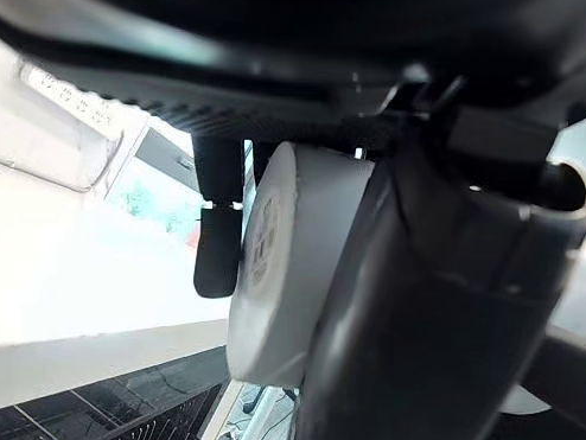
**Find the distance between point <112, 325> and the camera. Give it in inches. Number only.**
10.7

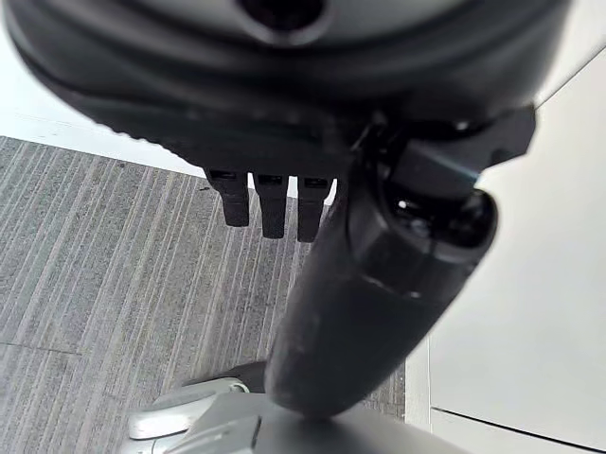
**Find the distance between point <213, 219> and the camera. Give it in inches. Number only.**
26.2

